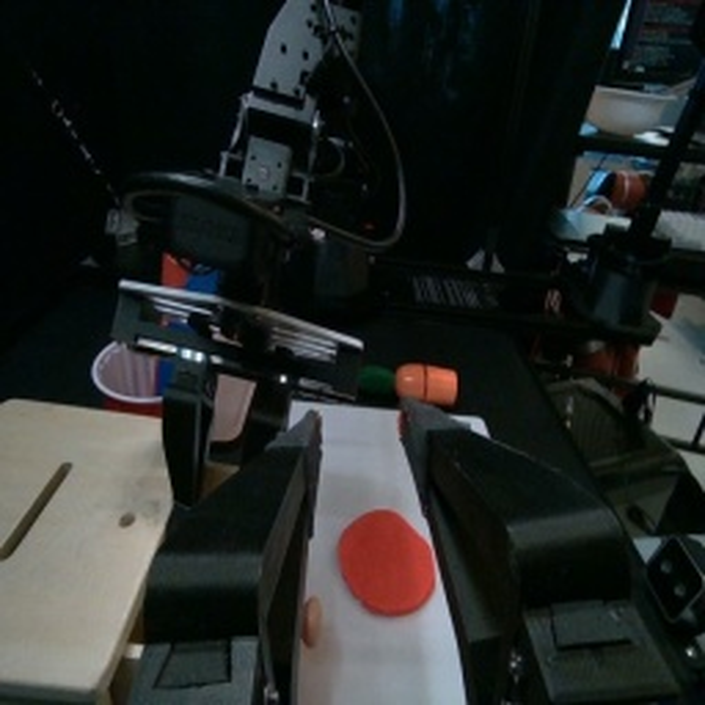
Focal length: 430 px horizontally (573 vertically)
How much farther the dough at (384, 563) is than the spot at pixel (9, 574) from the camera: 0.146 metres.
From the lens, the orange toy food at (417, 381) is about 0.531 metres away.
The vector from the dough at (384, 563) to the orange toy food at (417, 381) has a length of 0.210 metres.
